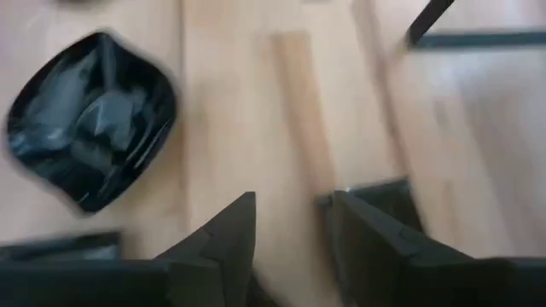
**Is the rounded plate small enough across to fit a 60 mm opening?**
No.

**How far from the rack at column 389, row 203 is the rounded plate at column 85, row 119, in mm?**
178

